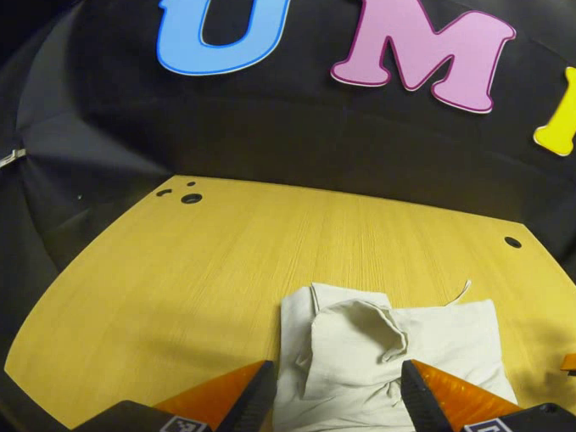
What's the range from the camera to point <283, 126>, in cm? 55.7 cm, roughly.
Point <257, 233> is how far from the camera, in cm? I'd estimate 51.3 cm.
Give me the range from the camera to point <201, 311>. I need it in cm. I'd estimate 33.5 cm.
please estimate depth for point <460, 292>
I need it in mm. Roughly 366 mm from the viewpoint.
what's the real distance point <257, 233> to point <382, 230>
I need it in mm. About 251 mm apart.
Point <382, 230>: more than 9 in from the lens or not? Yes
